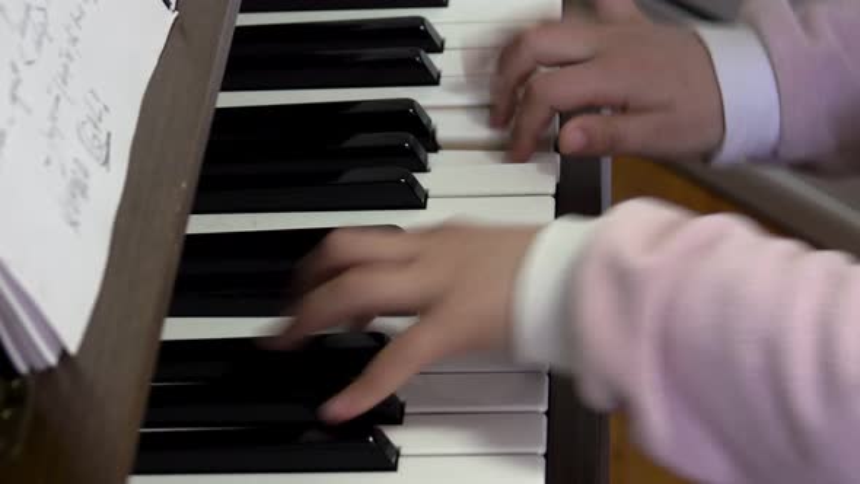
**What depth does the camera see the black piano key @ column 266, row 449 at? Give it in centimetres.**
64.5 cm

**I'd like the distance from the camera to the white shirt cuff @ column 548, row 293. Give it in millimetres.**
663 mm

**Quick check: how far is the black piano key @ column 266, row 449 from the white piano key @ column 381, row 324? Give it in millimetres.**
76 mm

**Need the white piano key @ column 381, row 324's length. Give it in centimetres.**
14.8 cm

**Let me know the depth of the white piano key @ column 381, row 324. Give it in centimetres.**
69.4 cm

